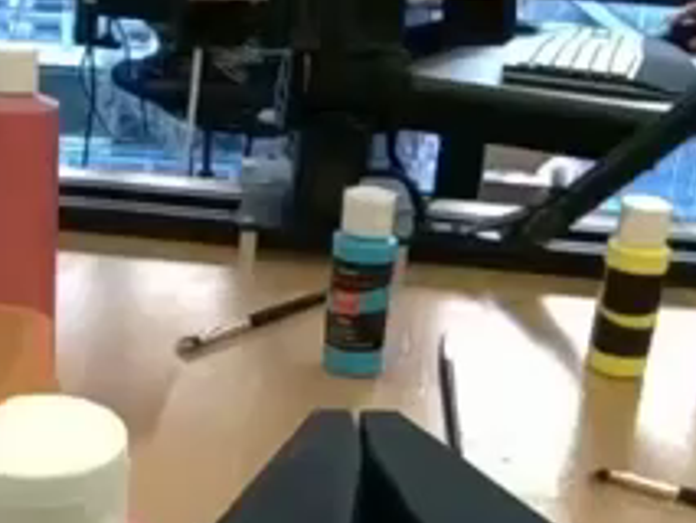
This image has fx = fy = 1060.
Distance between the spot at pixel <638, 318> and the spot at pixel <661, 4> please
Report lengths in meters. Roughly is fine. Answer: 3.06 meters.
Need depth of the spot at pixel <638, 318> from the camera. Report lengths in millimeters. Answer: 599 millimeters.
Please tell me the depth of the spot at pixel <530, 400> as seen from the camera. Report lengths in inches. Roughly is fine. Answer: 22 inches.
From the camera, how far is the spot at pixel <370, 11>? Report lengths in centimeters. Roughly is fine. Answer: 56 centimeters.
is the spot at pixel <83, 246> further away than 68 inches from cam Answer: No.
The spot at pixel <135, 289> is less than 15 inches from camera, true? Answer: No.
